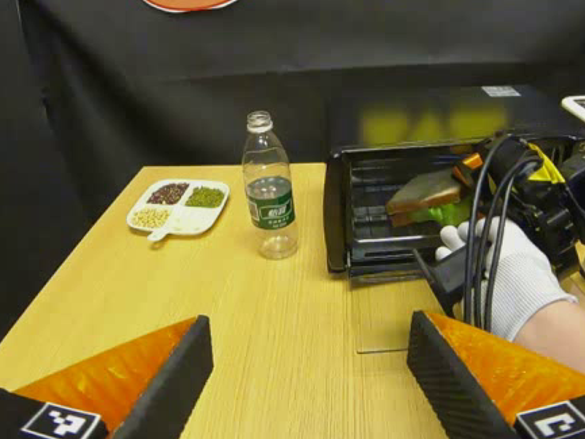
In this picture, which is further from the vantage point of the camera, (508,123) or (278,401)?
(508,123)

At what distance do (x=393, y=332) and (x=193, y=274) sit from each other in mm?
267

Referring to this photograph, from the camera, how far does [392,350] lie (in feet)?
1.415

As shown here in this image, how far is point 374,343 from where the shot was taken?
17.42 inches

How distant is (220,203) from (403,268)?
12.10 inches

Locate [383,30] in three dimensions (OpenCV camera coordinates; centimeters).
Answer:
(17.2, -40.3, 73.0)

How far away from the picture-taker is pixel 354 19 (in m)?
0.722

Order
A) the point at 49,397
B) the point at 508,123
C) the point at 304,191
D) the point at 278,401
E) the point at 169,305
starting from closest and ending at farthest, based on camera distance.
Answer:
the point at 49,397, the point at 278,401, the point at 508,123, the point at 169,305, the point at 304,191

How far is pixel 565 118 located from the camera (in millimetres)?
448

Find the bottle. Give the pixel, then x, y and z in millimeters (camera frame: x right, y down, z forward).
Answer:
[268,184], at (-29, -47, 513)

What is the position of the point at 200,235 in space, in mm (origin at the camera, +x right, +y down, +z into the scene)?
(-135, 30, 629)

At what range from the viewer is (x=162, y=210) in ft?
2.151

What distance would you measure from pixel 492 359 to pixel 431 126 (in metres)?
0.397

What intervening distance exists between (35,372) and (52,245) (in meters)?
0.531

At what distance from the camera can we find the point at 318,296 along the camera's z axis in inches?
20.14

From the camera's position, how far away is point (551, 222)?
29.0 centimetres

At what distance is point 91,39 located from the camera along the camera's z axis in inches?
28.60

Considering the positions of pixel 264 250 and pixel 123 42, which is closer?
pixel 264 250
